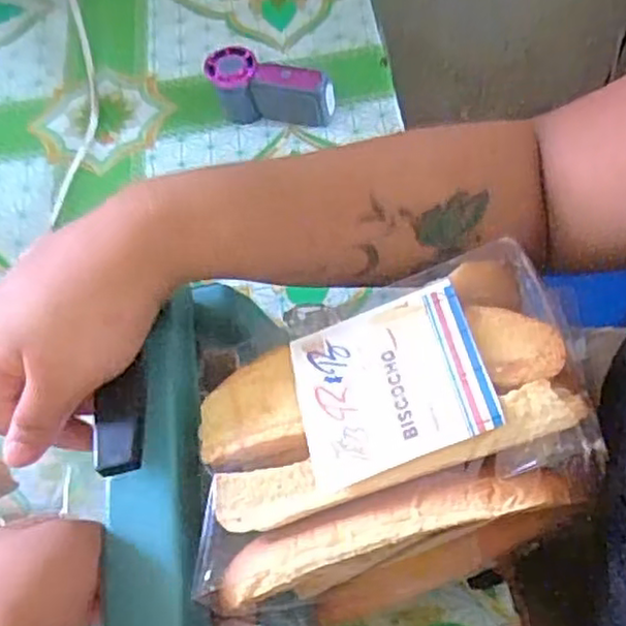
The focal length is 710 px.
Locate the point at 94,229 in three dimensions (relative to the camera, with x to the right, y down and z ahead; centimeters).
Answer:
(-8.0, -3.1, 29.0)

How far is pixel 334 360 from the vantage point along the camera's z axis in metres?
0.292

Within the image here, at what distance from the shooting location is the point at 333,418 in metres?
0.276

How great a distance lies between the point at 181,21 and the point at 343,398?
477mm

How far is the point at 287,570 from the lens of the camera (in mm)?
268

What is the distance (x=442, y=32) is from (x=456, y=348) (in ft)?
3.628

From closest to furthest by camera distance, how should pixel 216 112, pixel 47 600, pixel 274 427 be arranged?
pixel 47 600
pixel 274 427
pixel 216 112

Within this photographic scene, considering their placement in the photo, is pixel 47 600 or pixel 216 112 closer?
pixel 47 600

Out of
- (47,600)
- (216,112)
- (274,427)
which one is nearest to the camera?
(47,600)

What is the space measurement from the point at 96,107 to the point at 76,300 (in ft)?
1.209

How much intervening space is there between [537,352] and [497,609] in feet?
0.550

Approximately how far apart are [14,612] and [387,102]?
0.442 m

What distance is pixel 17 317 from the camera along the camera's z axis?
0.948 ft

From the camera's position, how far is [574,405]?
0.248 meters

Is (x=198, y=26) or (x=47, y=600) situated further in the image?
(x=198, y=26)

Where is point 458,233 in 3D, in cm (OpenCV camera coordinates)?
(6.9, -3.7, 32.3)

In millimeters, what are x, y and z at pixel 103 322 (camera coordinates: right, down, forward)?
(-77, 4, 290)

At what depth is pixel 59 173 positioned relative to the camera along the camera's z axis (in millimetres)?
577

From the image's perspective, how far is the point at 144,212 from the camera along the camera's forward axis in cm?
28.8

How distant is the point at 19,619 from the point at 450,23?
120.2 centimetres

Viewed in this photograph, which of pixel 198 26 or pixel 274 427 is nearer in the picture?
pixel 274 427

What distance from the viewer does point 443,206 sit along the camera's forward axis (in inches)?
12.33

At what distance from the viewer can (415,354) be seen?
27.7 cm
